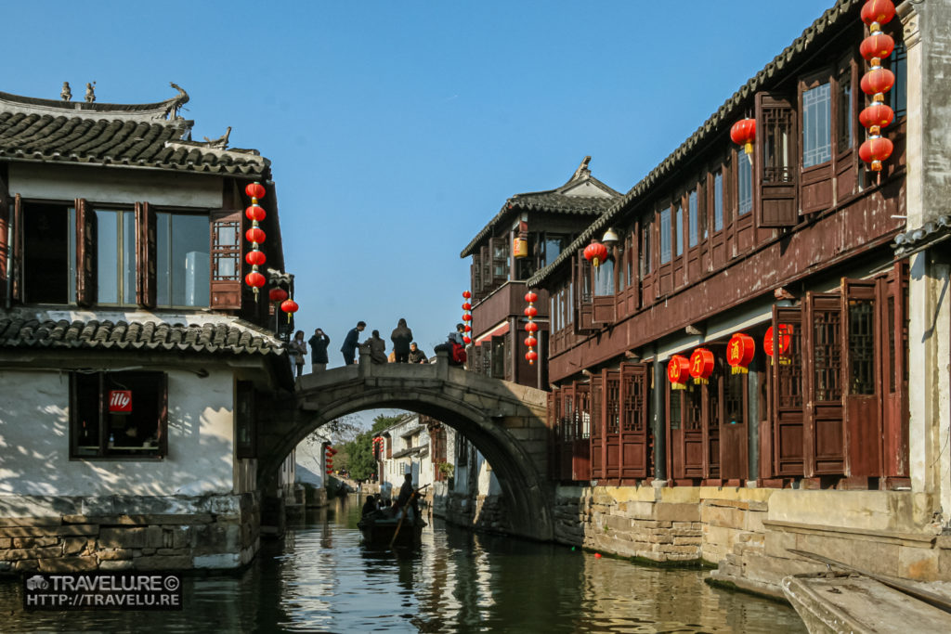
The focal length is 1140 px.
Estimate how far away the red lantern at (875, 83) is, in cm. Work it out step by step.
Edge pixels: (860, 80), (894, 80)
Real span ≈ 35.1 cm
Span in pixels = 894 − 860 = 34 px
Distance from the camera = focal length × real span / span in pixels = 1140 × 35.1 / 34 = 1176.9 cm
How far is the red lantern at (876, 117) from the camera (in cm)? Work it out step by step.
Edge pixels: (859, 116), (894, 116)
Real span ≈ 36.1 cm
Span in pixels = 894 − 859 = 35 px
Distance from the camera = focal length × real span / span in pixels = 1140 × 36.1 / 35 = 1175.8 cm
